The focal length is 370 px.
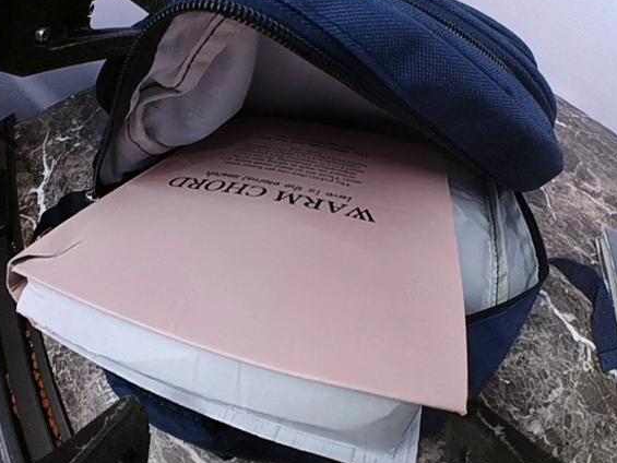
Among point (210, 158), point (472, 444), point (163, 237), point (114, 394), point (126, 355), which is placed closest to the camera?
point (472, 444)

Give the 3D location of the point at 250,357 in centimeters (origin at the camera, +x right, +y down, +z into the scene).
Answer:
(-1.5, 3.3, 9.2)

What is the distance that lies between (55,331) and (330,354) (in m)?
0.093

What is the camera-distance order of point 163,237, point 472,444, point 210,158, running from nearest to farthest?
point 472,444 < point 163,237 < point 210,158

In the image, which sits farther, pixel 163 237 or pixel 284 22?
pixel 163 237

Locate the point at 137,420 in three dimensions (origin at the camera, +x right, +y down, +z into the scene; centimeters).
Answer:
(-4.5, 5.1, 8.4)

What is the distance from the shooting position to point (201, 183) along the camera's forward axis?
0.164 metres

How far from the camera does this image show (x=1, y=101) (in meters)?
0.440

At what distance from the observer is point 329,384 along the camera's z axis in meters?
0.088

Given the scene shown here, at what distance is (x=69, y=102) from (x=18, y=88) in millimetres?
109

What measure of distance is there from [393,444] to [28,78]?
66.4 cm

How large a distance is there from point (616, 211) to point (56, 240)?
0.475 metres

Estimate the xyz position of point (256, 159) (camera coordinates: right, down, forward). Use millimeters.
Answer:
(-27, -37, 191)

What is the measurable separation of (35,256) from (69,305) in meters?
0.027

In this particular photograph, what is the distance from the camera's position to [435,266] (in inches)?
5.15

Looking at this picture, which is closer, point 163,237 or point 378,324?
point 378,324

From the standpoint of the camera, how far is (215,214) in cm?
14.4

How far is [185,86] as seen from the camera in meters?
0.138

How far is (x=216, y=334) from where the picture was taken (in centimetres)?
9.7

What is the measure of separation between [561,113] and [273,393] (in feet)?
1.801

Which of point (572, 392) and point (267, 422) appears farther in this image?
point (572, 392)

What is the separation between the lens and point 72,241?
0.398 ft

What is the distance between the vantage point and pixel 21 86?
0.447 m
